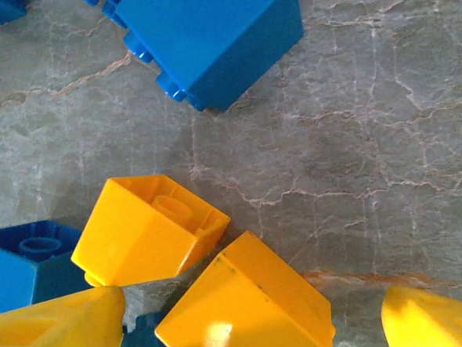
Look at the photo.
**Suppose each object is pasted where the other one was. Is the blue lego at pixel 39,273 now to the right or left of the orange lego at pixel 150,229?**
right

**Which side of the orange lego at pixel 150,229 needs a block so the blue lego at pixel 39,273 can't slide sideways into it, left or right, from the camera's view?**
left

